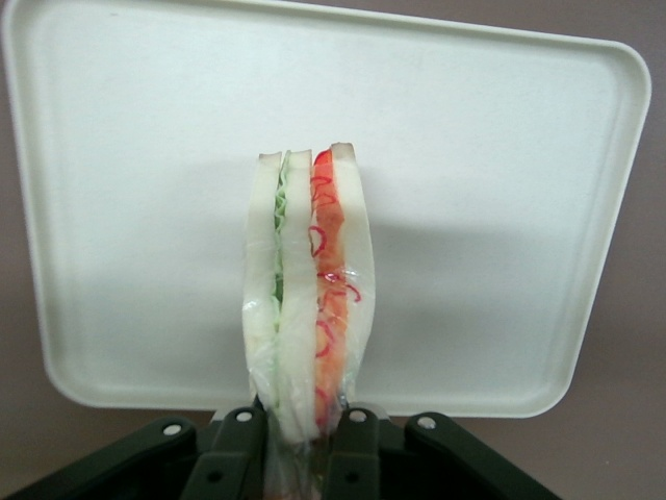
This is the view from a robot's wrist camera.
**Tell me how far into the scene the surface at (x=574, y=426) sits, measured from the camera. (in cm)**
about 32.6 cm

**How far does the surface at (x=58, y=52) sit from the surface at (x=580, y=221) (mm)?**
about 341 mm

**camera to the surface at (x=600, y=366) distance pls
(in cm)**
about 31.1 cm

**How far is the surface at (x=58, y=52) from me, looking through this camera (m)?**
about 0.228 m

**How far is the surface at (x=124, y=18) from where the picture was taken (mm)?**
about 225 mm

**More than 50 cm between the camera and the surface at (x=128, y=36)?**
no

